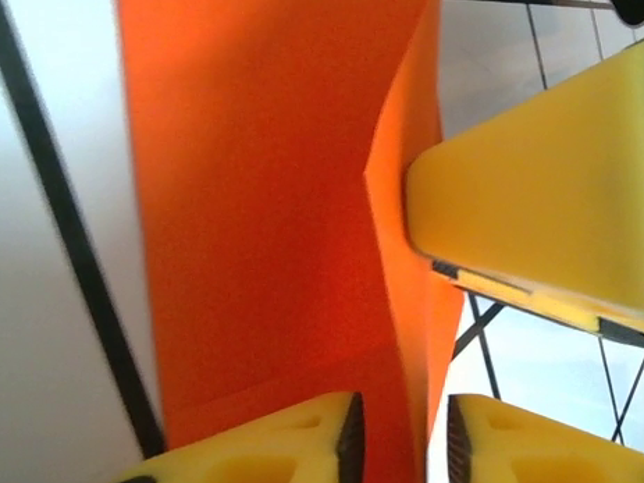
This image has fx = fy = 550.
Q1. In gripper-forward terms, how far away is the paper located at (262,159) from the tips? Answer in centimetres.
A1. 3.1 cm

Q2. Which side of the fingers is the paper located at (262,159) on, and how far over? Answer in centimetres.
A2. left by 2.8 cm

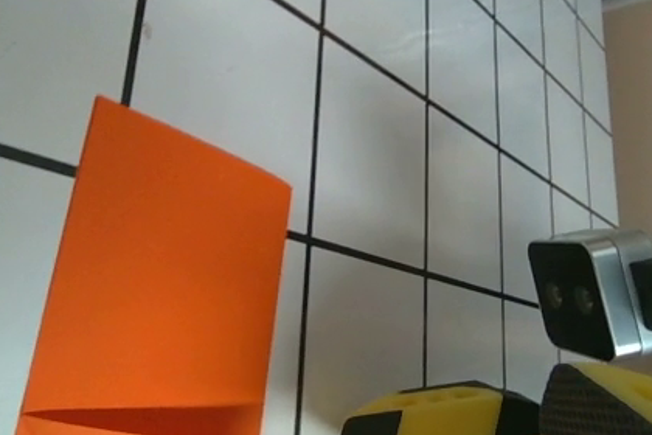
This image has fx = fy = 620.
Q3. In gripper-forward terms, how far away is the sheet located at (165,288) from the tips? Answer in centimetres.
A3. 9.6 cm

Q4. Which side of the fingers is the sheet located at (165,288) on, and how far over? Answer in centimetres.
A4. left by 2.6 cm

